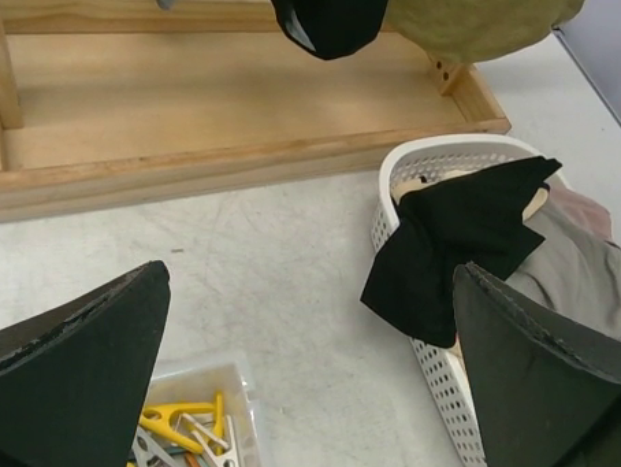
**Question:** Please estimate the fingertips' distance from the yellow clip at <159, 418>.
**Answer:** Around 29.8 cm to the yellow clip at <159, 418>.

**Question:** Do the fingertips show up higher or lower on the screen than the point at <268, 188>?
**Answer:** In the picture, the fingertips appear lower than the point at <268, 188>.

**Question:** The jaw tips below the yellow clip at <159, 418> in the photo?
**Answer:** No.

